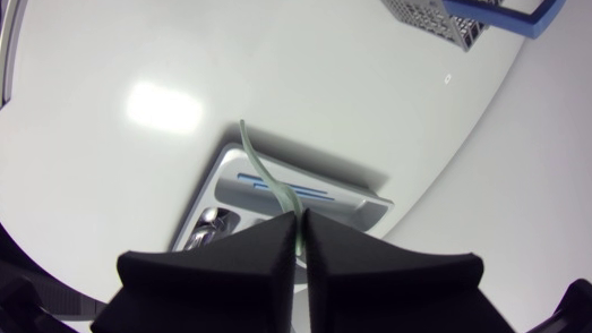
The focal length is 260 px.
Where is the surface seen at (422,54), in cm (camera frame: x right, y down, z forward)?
(20.2, -17.6, 34.7)

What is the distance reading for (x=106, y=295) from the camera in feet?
1.372

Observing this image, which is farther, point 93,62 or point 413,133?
point 413,133

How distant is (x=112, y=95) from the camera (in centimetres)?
21.5

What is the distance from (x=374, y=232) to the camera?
681 millimetres

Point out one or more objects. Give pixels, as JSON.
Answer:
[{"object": "thin pale utensil", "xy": [260, 171]}]

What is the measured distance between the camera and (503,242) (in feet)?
1.525

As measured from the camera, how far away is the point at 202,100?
26.6 centimetres

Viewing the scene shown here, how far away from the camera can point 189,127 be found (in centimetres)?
28.0

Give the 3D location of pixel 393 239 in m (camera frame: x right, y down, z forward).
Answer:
(0.295, 0.228, 0.728)

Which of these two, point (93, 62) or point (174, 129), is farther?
point (174, 129)

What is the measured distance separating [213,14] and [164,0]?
0.052 m

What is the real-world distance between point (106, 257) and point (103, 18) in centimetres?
39.1

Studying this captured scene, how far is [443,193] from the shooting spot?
63.3 cm

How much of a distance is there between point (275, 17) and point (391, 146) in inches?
12.67

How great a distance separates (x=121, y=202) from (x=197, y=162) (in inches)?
5.22

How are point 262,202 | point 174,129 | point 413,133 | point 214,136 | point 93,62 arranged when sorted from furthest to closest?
1. point 413,133
2. point 262,202
3. point 214,136
4. point 174,129
5. point 93,62

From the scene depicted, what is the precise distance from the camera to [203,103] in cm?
26.9
